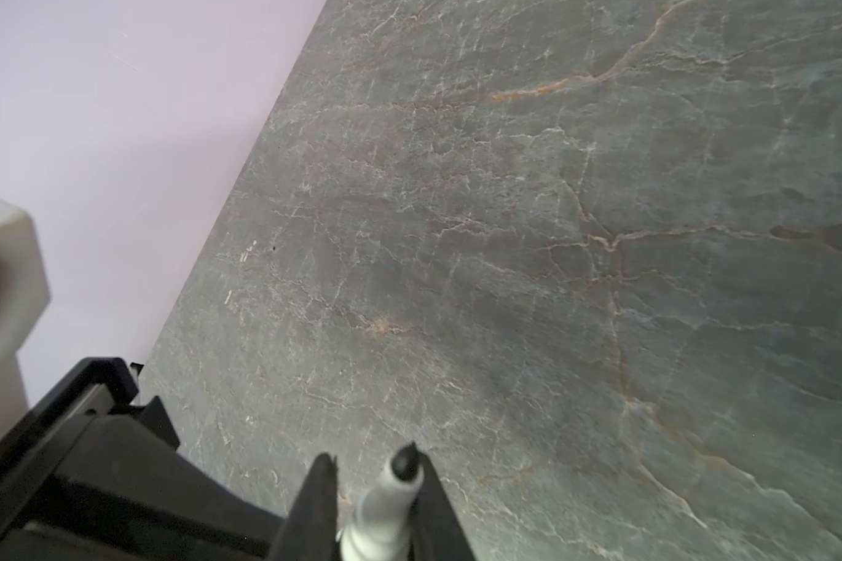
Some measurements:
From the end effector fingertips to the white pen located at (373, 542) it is 20 mm.
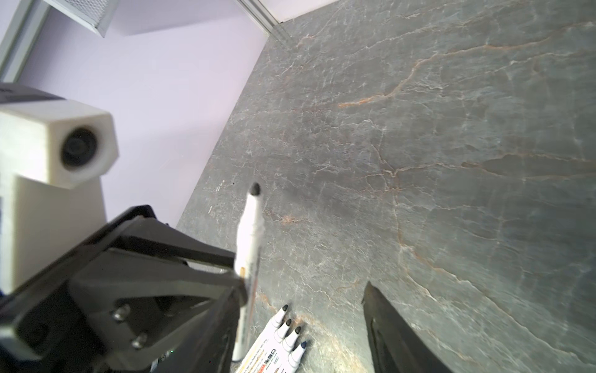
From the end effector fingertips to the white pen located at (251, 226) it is 39 mm.
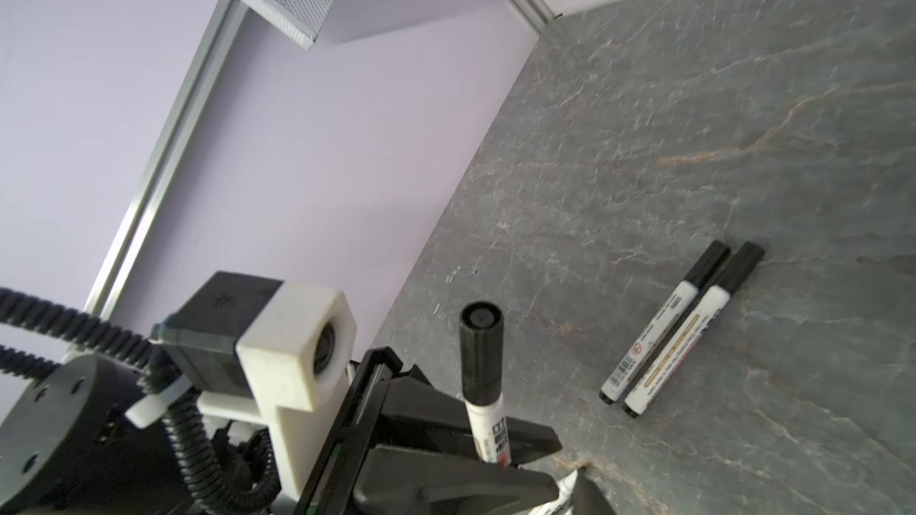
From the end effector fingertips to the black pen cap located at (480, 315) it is 46 mm.
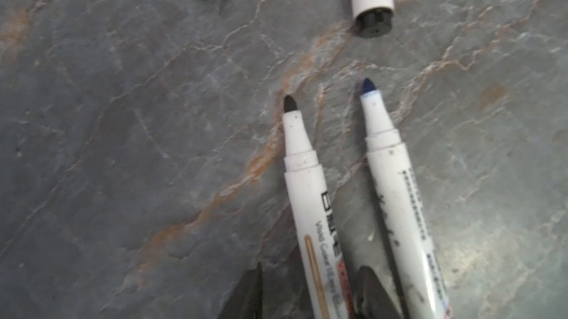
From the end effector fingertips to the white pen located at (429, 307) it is 42 mm.
